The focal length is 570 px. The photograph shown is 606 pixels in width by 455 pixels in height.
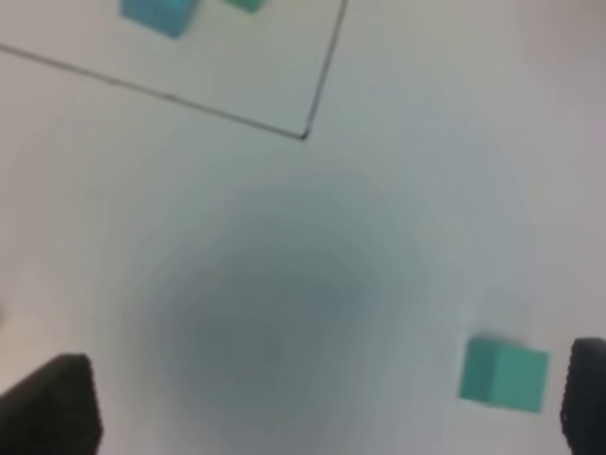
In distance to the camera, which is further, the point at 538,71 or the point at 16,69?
the point at 538,71

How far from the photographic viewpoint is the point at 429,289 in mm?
388

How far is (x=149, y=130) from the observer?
0.357 m

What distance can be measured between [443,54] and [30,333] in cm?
33.3

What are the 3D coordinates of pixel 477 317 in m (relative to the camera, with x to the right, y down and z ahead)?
(0.121, 0.059, 0.394)

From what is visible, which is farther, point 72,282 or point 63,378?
point 72,282

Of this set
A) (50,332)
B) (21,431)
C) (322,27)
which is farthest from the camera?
(322,27)

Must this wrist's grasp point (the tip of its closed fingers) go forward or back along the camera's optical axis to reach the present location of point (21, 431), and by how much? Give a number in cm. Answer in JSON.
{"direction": "back", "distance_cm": 2.8}

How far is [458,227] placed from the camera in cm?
40.2

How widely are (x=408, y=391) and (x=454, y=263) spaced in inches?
3.64

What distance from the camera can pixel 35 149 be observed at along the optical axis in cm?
33.8

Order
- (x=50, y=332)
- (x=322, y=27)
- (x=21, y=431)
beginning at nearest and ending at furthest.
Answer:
(x=21, y=431), (x=50, y=332), (x=322, y=27)

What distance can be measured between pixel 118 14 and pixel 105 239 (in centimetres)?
14.2

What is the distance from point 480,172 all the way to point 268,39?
0.177 m

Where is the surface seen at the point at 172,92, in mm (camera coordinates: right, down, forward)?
(-81, -88, 363)

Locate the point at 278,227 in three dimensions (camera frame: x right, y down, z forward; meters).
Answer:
(-0.014, -0.003, 0.369)

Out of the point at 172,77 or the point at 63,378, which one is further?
the point at 172,77

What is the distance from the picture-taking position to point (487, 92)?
0.427m

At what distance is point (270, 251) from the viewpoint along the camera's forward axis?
0.365 m

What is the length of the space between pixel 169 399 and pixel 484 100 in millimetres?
302

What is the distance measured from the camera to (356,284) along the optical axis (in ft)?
1.233

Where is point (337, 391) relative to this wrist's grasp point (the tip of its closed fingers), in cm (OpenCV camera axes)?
(1.8, 7.0, 24.0)

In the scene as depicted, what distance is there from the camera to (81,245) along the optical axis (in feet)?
1.111

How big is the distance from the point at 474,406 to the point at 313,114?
223mm

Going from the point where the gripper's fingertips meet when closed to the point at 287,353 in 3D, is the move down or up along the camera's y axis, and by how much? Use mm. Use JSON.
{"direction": "down", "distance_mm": 45}

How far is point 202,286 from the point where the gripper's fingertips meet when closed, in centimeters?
23.8

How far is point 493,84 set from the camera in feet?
1.411
